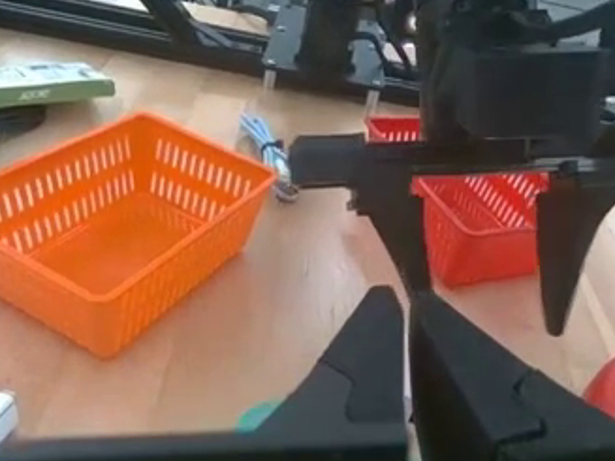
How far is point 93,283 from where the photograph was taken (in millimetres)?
360

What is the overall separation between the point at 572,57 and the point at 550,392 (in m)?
0.173

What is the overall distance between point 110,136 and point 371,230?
19.1 cm

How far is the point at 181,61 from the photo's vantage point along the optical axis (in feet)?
2.105

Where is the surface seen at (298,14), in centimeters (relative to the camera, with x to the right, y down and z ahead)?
(-0.9, -24.4, 69.3)

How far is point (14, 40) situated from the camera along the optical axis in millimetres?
608

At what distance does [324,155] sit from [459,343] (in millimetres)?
183

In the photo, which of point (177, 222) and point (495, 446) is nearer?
point (495, 446)

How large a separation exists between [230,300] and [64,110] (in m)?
0.255

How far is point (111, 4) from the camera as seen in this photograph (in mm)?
666

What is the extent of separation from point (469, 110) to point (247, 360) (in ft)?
0.605

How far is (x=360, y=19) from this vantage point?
2.044ft

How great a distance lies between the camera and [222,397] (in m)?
0.312

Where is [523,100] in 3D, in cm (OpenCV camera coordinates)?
(7.8, -4.7, 21.6)

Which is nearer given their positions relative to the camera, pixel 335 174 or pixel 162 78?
pixel 335 174

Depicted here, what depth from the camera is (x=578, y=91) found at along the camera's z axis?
212mm

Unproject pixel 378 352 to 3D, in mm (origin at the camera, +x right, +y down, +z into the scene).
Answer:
(9, 16, 80)

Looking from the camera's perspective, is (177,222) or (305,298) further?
(177,222)

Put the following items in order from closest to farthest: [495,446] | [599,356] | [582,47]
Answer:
[495,446], [582,47], [599,356]

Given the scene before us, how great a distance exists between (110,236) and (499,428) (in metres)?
0.365

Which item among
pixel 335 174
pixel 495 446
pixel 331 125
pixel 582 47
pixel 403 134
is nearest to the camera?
pixel 495 446

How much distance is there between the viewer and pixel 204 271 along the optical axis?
365mm

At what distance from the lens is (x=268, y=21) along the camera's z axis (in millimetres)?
740
